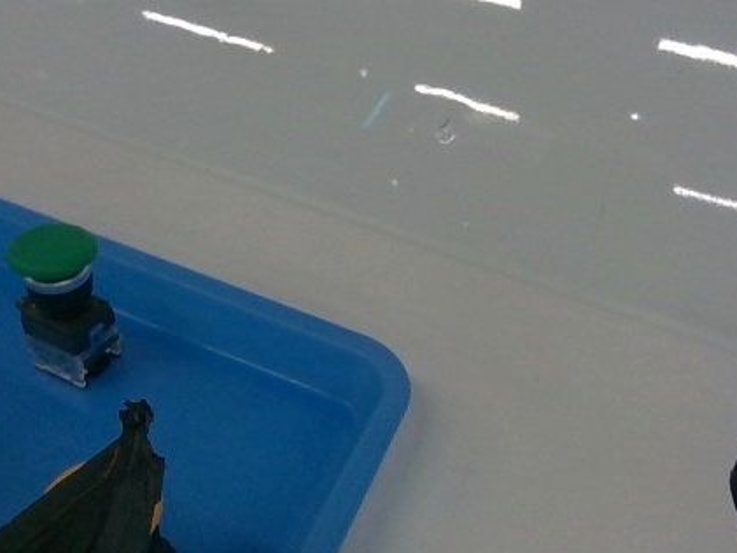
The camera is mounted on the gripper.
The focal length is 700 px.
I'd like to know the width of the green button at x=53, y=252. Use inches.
~1.5 in

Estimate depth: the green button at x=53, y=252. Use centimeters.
~30.8 cm

